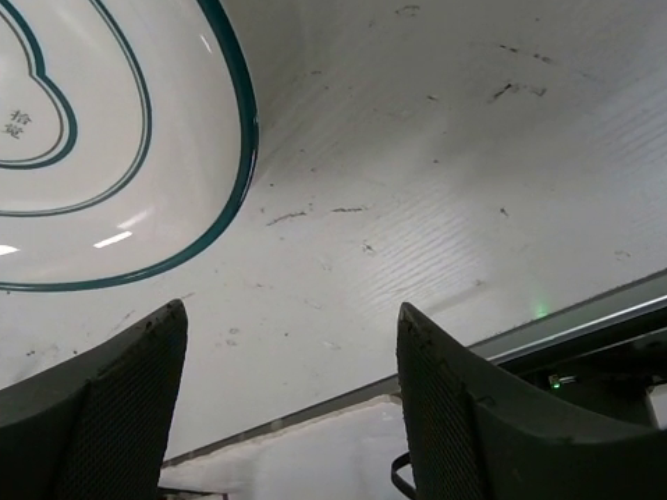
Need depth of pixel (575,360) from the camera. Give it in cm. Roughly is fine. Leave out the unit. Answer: 29
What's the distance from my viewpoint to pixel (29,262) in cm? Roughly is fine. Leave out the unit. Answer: 20
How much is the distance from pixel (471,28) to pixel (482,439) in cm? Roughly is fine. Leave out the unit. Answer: 10
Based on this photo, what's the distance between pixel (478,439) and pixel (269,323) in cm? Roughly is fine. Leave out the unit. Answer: 20
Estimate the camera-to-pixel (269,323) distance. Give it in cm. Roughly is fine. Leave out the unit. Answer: 27
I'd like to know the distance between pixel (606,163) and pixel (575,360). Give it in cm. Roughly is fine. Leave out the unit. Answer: 14
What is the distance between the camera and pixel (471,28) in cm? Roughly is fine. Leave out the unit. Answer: 13
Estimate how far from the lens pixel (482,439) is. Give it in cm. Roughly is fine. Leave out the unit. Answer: 7
